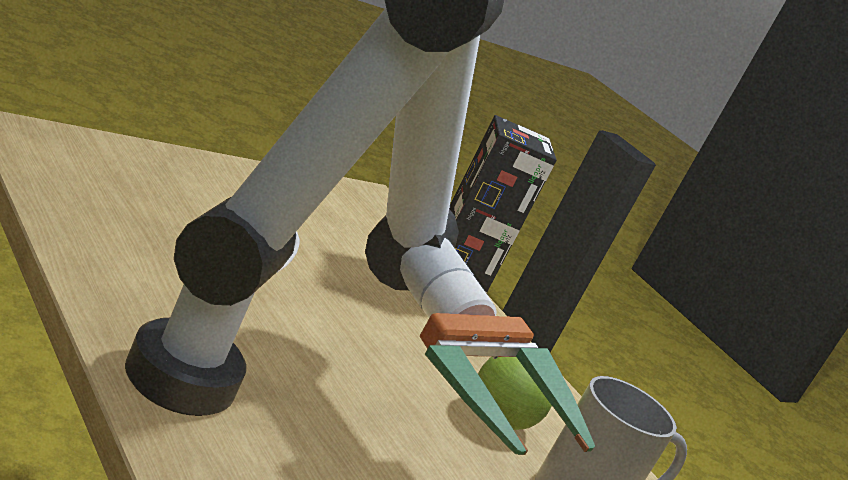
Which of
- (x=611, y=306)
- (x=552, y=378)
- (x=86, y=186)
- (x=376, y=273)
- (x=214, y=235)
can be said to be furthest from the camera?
(x=611, y=306)

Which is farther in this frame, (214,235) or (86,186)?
(86,186)

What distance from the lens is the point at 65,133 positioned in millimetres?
1216

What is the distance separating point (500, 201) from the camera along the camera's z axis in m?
1.196

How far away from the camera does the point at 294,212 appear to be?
2.648 feet

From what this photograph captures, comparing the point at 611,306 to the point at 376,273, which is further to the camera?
the point at 611,306

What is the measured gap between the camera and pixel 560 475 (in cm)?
96.6

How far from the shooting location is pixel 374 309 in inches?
45.85

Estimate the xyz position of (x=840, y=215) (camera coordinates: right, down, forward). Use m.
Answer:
(1.248, -0.073, 3.335)

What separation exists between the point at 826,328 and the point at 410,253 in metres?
2.666

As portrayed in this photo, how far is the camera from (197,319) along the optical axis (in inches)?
33.15

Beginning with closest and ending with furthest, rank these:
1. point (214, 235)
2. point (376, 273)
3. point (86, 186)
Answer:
point (214, 235)
point (376, 273)
point (86, 186)

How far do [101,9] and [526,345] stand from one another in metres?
3.355

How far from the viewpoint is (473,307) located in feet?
3.006

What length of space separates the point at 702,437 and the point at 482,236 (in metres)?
1.921

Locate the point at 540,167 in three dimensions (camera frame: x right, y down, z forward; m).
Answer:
(0.124, -0.077, 1.182)

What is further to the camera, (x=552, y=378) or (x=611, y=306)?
(x=611, y=306)

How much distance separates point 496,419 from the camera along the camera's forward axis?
83.0cm

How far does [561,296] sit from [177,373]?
1.638m

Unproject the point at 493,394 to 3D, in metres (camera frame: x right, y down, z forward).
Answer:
(0.064, 0.143, 1.028)

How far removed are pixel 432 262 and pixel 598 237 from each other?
145.3 cm

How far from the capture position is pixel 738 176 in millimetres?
3634

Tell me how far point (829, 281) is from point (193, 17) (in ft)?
8.338
